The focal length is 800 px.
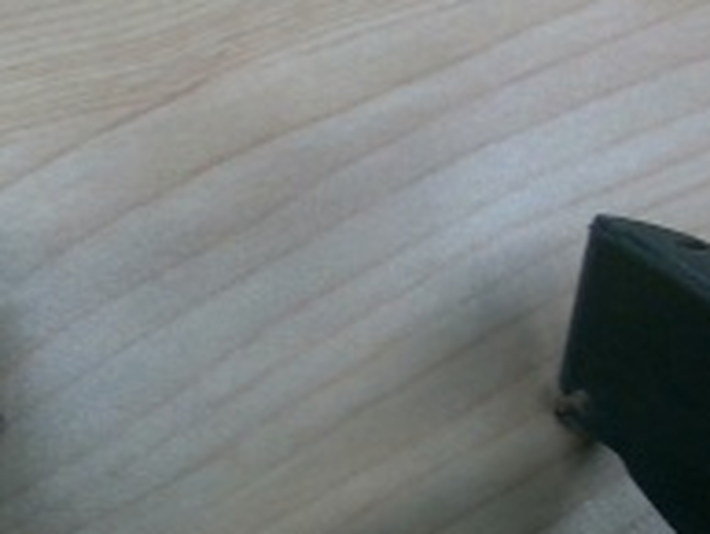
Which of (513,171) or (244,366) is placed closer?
(244,366)

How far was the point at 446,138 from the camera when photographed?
123 millimetres

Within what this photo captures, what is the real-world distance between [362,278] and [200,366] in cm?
2.5

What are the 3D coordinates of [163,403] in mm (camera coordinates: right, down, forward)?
(-24, 17, 97)

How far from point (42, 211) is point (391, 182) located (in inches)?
1.96

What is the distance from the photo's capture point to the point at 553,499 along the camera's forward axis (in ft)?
0.334

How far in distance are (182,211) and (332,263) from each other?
22 millimetres

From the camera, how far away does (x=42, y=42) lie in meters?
0.118

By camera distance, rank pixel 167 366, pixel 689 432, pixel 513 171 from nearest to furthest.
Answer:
1. pixel 689 432
2. pixel 167 366
3. pixel 513 171

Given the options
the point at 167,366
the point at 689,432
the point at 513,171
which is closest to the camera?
the point at 689,432

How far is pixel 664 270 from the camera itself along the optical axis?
82 millimetres

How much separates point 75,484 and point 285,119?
0.196 feet

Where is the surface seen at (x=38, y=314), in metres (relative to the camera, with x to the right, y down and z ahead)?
(-0.041, 0.006, 0.099)

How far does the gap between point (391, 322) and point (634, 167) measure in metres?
0.045

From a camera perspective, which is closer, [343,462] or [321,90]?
[343,462]

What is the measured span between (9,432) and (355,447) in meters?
0.042

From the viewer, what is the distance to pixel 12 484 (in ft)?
0.294

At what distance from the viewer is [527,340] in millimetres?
110

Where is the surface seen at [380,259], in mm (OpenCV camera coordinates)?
(3, -1, 112)

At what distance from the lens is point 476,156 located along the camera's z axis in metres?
0.122

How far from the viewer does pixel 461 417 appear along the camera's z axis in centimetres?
10.4

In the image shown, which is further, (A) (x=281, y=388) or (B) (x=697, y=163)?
(B) (x=697, y=163)

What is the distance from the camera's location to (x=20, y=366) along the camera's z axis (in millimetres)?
96
